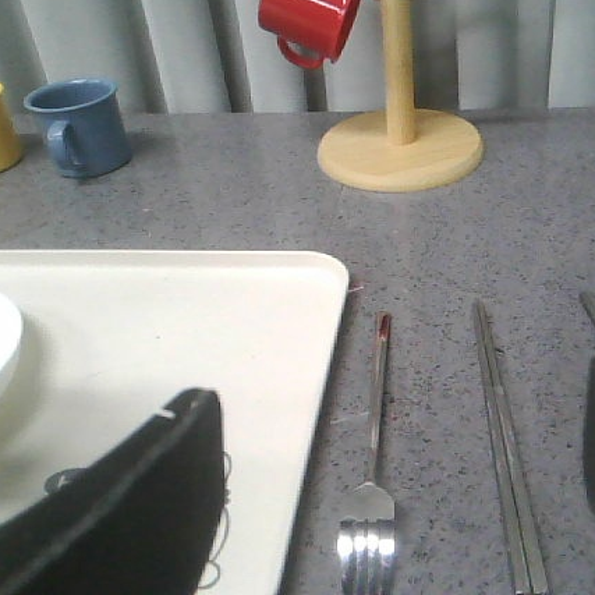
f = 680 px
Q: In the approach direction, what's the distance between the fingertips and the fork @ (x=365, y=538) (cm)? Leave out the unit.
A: 13.8
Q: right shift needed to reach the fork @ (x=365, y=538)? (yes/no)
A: No
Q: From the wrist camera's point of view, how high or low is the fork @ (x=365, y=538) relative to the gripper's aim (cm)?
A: down 15.4
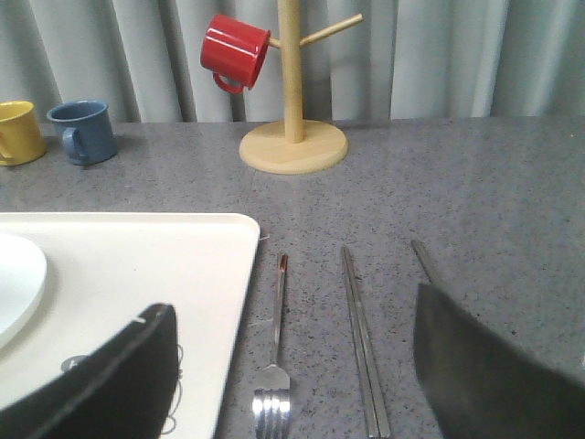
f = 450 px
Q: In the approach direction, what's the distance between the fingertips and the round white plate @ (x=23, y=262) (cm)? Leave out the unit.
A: 27.3
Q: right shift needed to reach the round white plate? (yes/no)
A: No
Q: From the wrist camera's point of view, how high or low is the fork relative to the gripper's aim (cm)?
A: down 15.4
